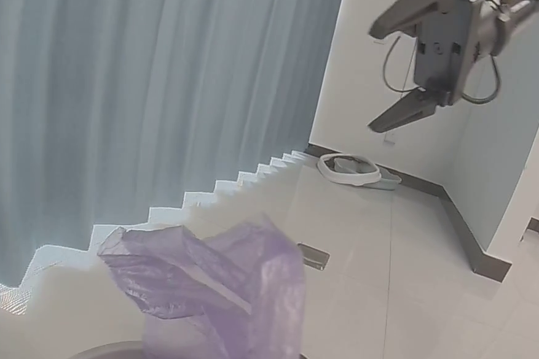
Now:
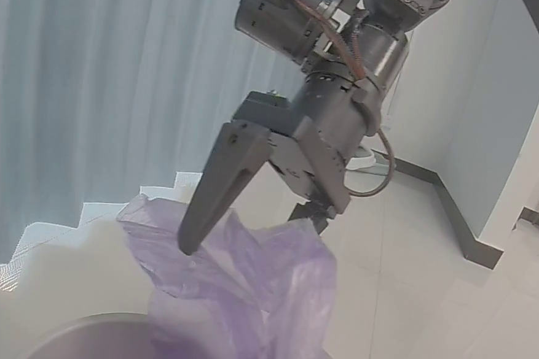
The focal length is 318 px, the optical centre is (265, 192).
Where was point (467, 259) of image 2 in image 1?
[475, 273]
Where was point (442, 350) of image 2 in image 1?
out of view
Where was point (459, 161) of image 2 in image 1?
[464, 173]
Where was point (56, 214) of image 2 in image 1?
[66, 236]
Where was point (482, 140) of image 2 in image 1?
[486, 153]
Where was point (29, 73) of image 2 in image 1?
[38, 98]
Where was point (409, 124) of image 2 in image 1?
[417, 137]
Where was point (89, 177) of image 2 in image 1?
[99, 198]
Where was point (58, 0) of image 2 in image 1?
[67, 25]
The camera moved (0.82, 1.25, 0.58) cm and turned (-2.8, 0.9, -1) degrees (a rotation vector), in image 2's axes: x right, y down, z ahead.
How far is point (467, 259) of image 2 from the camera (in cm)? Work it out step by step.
Same point in image 1: (475, 273)
Lens distortion: too large to triangulate
Depth by eye ≈ 115.2 cm
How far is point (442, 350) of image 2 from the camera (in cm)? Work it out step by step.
Same point in image 1: out of view, so can't triangulate
Depth by eye ≈ 67.7 cm
